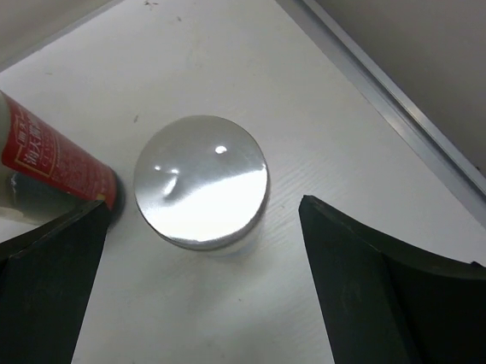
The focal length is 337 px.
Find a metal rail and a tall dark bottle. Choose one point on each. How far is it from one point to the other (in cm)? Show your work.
Metal rail: pixel (380, 94), depth ≈ 31.2 cm
Tall dark bottle: pixel (21, 167), depth ≈ 16.7 cm
Offset in the image plane ≈ 26.1 cm
Depth offset = 31.2 - 16.7 = 14.5 cm
Straight-line distance = √(offset in the image plane² + depth offset²) = √(26.1² + 14.5²) = 29.9 cm
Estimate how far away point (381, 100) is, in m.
0.31
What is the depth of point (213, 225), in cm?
13.4
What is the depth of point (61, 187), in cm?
20.1
